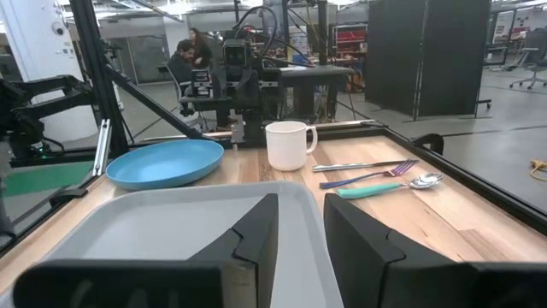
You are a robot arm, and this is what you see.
<question>Is the tray at (155, 225) left or right of the robot hand?</question>
<answer>left</answer>
<question>How far forward of the tool tip is the tray at (155, 225), along the tool axis, in cm? Digits only.</question>
<answer>27</answer>
<question>In the wrist cam view, is the tray at (155, 225) up or down from where the gripper points, and by how much, in cm?</question>
<answer>down 20</answer>
